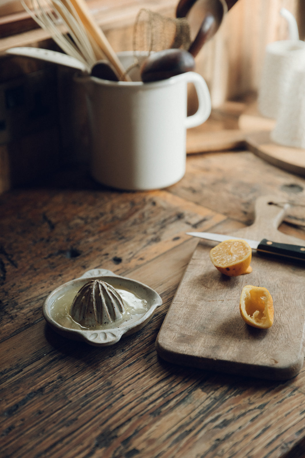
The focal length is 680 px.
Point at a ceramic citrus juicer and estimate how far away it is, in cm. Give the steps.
Pixel: (100, 307)
Edge pixels: (43, 312), (161, 302)
Apparent span = sqrt((161 - 43)^2 + (312 - 302)^2) = 118 px
True span: about 13.0 cm
Depth = focal length * true span / apparent span = 680 * 13.0 / 118 = 74.9 cm
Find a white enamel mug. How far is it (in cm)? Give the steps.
Pixel: (141, 127)
Edge pixels: (111, 186), (181, 73)
Apparent span = sqrt((181 - 111)^2 + (186 - 73)^2) = 133 px
True span: about 18.9 cm
Depth = focal length * true span / apparent span = 680 * 18.9 / 133 = 96.6 cm
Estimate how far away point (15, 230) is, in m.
0.922
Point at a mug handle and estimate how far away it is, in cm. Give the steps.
Pixel: (201, 100)
Edge pixels: (198, 73), (199, 125)
Apparent span = sqrt((199 - 198)^2 + (125 - 73)^2) = 52 px
True span: about 7.8 cm
Depth = focal length * true span / apparent span = 680 * 7.8 / 52 = 102.0 cm
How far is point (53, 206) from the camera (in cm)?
98.0
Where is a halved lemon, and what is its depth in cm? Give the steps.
Pixel: (256, 307)
Edge pixels: (249, 285), (264, 329)
Apparent span = sqrt((264 - 249)^2 + (329 - 285)^2) = 46 px
True span: about 5.1 cm
Depth = focal length * true span / apparent span = 680 * 5.1 / 46 = 75.4 cm
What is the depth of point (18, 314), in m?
0.772
